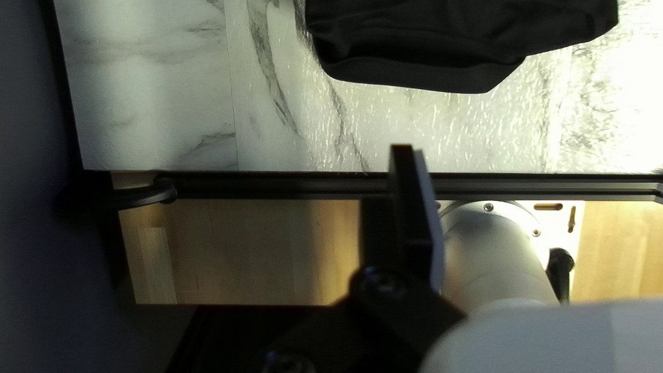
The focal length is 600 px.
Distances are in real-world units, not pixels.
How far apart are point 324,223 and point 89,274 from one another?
0.267m

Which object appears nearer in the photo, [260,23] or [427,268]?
[427,268]

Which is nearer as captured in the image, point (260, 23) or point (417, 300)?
point (417, 300)

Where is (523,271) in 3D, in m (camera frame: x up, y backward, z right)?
(-0.068, -0.479, 0.152)

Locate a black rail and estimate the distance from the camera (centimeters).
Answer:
(279,185), 59.6 centimeters

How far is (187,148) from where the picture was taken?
59.6 cm

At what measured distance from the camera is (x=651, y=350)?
7.0 cm

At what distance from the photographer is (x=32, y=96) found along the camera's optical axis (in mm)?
551

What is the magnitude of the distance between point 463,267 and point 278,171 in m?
0.204

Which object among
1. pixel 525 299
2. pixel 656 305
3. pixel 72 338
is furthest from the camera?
pixel 72 338

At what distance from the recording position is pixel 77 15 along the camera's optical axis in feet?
1.799

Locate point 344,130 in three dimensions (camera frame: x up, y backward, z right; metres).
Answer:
(0.054, -0.575, 0.012)

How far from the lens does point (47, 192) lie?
1.907 feet

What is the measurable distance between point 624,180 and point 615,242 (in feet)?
0.231

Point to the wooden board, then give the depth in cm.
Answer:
(247, 247), 64.6 cm

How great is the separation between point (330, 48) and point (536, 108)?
20.0 centimetres

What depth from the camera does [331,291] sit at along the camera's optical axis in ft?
2.162

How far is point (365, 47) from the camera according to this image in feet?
1.688

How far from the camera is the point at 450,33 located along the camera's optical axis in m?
0.514
